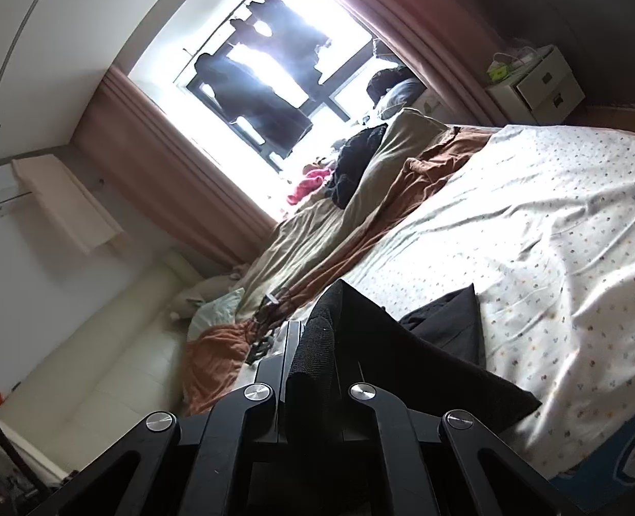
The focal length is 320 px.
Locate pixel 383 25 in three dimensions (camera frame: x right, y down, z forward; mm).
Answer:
(368, -1243, 1335)

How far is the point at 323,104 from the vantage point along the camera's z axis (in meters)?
2.523

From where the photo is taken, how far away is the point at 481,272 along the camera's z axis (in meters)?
0.504

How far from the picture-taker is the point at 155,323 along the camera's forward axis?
159.6cm

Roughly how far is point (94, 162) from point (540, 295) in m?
2.596

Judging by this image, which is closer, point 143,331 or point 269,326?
point 269,326

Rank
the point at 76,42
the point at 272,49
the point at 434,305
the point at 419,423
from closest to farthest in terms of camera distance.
the point at 419,423 < the point at 434,305 < the point at 76,42 < the point at 272,49

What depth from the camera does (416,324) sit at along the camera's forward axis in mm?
524

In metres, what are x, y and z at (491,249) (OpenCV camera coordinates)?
(0.320, -0.014, 0.517)

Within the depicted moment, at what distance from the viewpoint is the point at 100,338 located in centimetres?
130.2

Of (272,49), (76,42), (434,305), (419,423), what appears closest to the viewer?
(419,423)

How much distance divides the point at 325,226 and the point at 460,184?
0.820 m

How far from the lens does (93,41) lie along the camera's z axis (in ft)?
3.770

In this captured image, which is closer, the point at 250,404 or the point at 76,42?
the point at 250,404

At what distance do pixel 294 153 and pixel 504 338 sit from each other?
7.721ft

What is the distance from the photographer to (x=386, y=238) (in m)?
0.976

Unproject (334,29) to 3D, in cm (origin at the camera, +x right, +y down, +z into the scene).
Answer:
(16.3, -196.3, 220.4)

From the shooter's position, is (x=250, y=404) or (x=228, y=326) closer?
(x=250, y=404)

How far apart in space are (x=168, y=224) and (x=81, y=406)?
1363mm

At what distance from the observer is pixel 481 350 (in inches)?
14.86

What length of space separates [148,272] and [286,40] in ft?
6.039

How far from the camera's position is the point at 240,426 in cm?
6.8

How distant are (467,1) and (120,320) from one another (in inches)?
106.14
